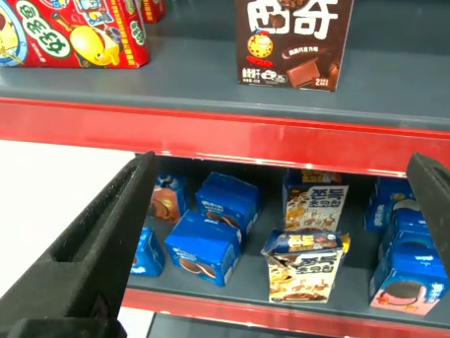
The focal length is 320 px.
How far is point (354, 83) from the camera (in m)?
0.29
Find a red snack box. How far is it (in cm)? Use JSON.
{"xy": [61, 29], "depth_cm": 27.8}
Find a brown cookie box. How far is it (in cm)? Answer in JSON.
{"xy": [293, 39], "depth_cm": 25.3}
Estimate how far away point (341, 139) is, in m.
0.26
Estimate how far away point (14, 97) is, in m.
0.28
